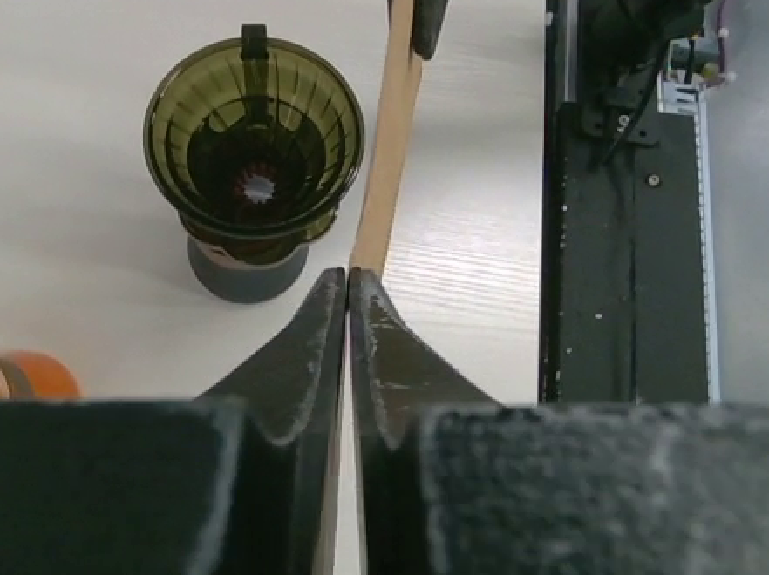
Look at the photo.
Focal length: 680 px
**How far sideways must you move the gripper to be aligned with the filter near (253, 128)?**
Left by 6cm

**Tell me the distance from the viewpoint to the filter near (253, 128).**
39cm

